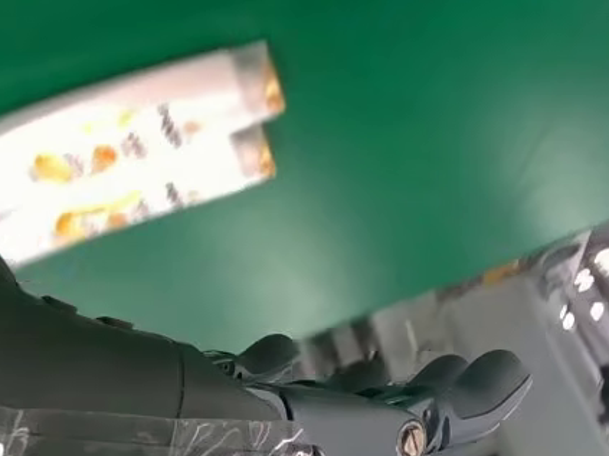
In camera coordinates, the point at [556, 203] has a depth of 645mm.
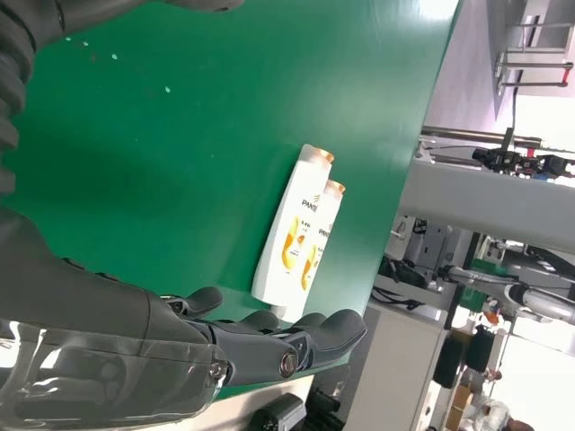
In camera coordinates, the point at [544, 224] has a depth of 1422mm.
